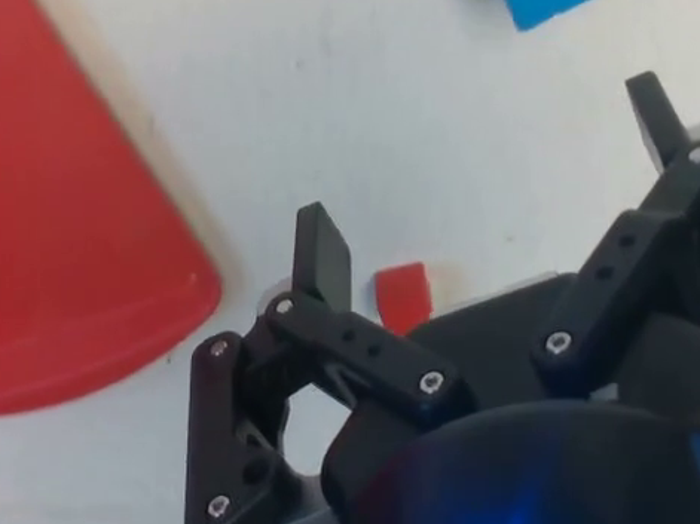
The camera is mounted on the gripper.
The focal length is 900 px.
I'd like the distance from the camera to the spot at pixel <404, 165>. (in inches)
Roughly 18.9 in.
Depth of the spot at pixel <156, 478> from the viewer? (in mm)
Roughly 665 mm.
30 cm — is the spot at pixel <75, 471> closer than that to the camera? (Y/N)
N.
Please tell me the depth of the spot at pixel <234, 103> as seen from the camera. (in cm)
Roughly 45.2 cm.
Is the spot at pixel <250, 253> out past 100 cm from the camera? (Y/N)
N.
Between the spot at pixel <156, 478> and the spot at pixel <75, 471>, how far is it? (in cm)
Roughly 5.8 cm.
